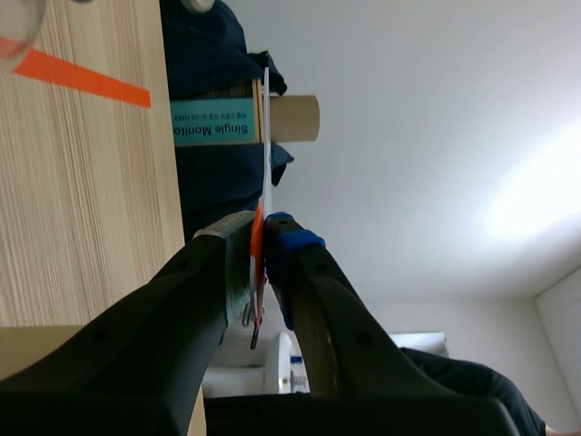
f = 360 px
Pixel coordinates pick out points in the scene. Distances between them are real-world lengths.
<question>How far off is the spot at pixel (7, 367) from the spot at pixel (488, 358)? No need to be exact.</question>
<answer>8 ft.</answer>
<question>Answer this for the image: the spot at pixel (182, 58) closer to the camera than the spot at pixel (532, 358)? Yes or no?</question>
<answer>Yes.</answer>
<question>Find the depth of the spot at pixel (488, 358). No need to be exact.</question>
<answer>7 ft.</answer>
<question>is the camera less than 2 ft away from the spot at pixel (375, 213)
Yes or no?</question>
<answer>No.</answer>
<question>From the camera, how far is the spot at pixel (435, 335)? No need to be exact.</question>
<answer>7 ft.</answer>
